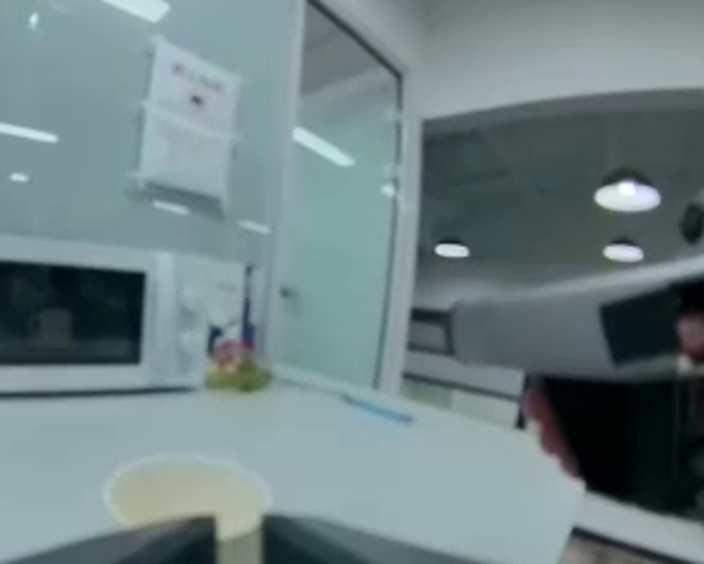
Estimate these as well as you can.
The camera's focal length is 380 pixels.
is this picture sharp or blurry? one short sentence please it's pretty blurry, with soft edges throughout.
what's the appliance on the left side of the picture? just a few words a white microwave
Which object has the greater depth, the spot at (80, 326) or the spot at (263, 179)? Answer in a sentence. Given the spot at (80, 326) and the spot at (263, 179), the farther one from the lens is the spot at (263, 179).
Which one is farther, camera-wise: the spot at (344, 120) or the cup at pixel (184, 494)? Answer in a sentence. Between the spot at (344, 120) and the cup at pixel (184, 494), the greater distance from the camera belongs to the spot at (344, 120).
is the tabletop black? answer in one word no
